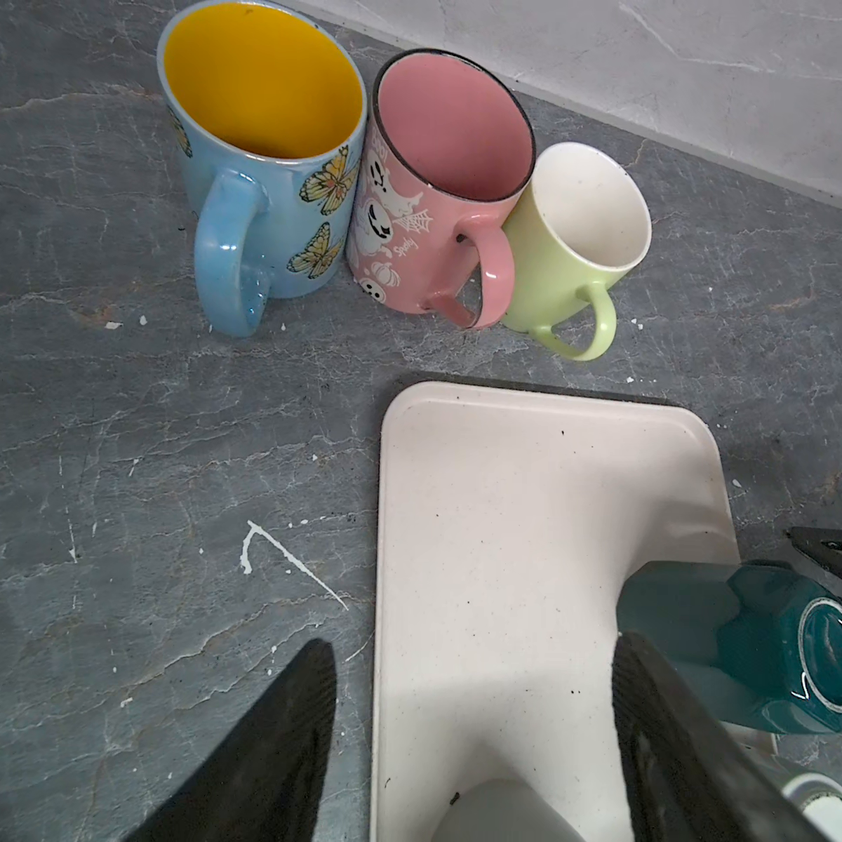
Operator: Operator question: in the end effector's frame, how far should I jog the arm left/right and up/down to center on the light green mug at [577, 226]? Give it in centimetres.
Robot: right: 7.0cm and up: 4.3cm
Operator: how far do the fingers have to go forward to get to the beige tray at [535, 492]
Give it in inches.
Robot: roughly 7.7in
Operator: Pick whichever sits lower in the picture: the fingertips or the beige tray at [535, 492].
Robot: the fingertips
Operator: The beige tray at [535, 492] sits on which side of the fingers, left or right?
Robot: right
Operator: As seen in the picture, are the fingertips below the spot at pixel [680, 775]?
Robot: no
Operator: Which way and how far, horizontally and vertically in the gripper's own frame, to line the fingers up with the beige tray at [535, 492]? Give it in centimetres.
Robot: right: 4.0cm and down: 10.7cm
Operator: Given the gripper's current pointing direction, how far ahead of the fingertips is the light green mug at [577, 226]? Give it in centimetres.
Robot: roughly 27.7cm
